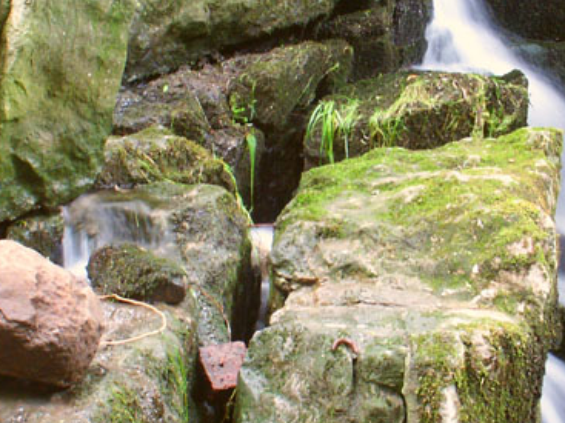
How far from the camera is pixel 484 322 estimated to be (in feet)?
8.76

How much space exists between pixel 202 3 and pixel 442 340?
3125mm

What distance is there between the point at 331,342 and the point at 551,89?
400cm

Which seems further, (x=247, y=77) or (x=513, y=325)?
(x=247, y=77)

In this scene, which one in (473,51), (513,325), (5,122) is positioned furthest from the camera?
(473,51)

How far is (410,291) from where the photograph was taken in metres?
3.00

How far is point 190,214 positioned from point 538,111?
9.40ft

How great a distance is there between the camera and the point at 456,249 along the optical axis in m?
3.14

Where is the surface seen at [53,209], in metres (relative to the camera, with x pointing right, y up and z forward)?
(-0.86, 0.01, 3.80)

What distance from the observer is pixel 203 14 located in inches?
206

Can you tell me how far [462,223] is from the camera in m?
3.24

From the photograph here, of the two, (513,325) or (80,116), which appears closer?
(513,325)

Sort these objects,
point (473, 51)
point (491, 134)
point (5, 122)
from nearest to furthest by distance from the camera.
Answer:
1. point (5, 122)
2. point (491, 134)
3. point (473, 51)

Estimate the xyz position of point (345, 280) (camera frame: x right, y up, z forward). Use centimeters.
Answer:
(20, -22, 312)

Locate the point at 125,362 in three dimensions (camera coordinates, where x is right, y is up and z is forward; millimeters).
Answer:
(-448, -432, 2872)

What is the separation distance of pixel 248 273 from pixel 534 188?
43.8 inches

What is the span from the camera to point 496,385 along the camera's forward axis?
260 centimetres

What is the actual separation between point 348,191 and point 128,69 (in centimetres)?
188

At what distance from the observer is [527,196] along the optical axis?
3455mm

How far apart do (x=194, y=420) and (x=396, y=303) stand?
72 centimetres

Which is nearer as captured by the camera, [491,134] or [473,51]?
[491,134]

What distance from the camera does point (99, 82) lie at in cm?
388

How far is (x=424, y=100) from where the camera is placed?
4.93m
